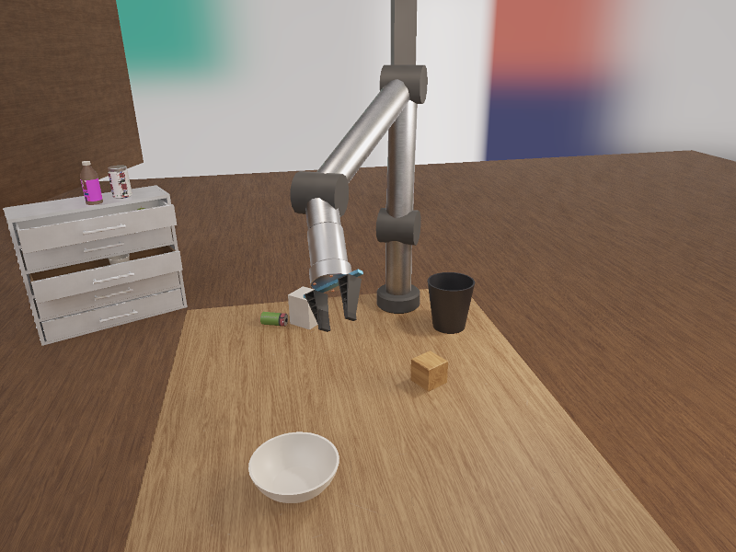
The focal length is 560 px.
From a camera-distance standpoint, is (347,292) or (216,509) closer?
(216,509)

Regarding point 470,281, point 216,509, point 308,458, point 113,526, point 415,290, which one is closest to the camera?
point 216,509

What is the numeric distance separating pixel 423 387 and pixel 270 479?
11.96 inches

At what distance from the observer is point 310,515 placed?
2.247ft

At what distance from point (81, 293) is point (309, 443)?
195.8 cm

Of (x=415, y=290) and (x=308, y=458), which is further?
(x=415, y=290)

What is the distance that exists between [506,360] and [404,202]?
35.9 cm

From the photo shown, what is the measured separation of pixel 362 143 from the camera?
96.4 centimetres

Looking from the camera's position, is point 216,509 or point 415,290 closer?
point 216,509

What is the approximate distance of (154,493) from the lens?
0.722 meters

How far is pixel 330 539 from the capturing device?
0.652 metres

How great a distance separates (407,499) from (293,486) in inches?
5.76

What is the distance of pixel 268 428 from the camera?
2.753 feet

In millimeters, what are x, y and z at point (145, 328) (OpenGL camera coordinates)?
(-979, -233, -2471)

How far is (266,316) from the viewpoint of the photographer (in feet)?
3.697

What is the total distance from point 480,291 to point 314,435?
2.125m

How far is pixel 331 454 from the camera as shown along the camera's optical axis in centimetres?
74.0

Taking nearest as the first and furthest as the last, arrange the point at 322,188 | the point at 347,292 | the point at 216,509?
the point at 216,509, the point at 347,292, the point at 322,188

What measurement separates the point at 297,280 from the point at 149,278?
2.456ft

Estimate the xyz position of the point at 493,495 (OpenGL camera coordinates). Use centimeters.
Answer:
(15.9, -27.8, -71.1)

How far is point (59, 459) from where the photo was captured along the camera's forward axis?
170.8 cm

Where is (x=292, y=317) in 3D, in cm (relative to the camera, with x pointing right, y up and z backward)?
(-15.4, -8.5, -113.5)

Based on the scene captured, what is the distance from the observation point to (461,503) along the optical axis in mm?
699
